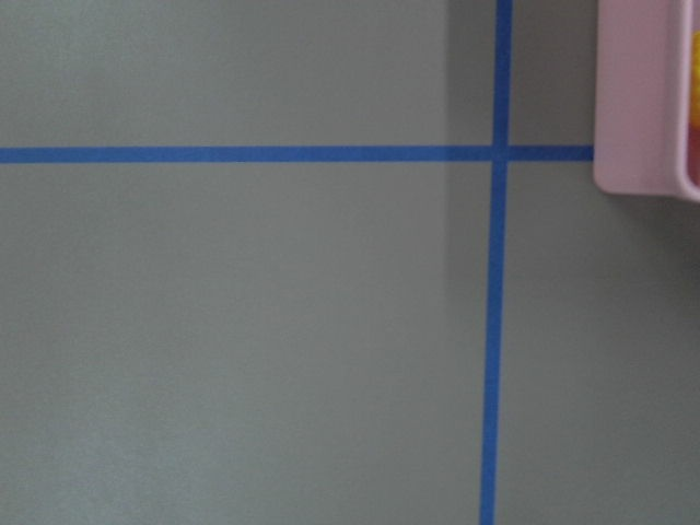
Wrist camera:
Along the camera's viewing axis, the spot at x=119, y=397 is 340mm out.
The camera is separated from the spot at x=34, y=179 by 328mm.
From the lens, the spot at x=500, y=343 is about 332mm away.
Measured from the camera, the spot at x=277, y=125 is 322mm away.
Along the camera's viewing axis, the spot at x=266, y=238 is 329mm out.
